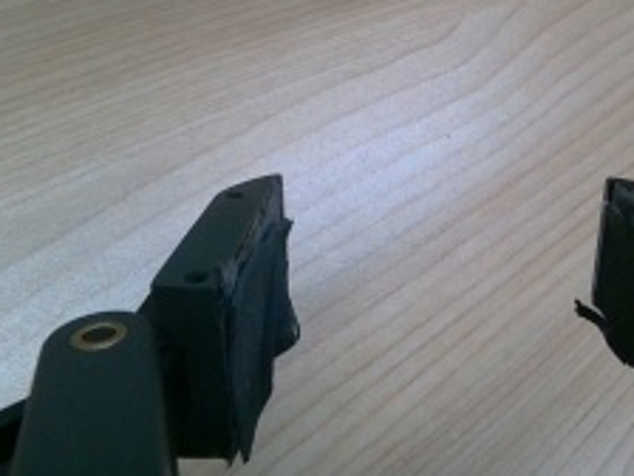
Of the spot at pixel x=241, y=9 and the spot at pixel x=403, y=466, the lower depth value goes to the spot at pixel x=403, y=466.
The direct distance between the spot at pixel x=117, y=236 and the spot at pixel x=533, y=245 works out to 10.6 centimetres.
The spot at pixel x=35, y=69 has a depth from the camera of 14.8 centimetres.
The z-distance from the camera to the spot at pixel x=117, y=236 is 14.0 centimetres.
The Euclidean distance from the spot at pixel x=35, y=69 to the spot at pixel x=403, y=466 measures 12.4 centimetres.
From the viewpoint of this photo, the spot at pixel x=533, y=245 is 16.4 centimetres away.
